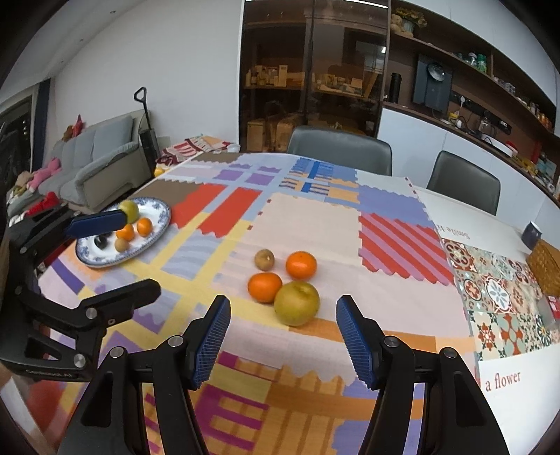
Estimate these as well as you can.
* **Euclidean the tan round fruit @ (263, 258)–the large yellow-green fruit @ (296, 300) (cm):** 9
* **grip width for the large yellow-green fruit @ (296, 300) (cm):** 5
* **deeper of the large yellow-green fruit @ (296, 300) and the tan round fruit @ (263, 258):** tan round fruit
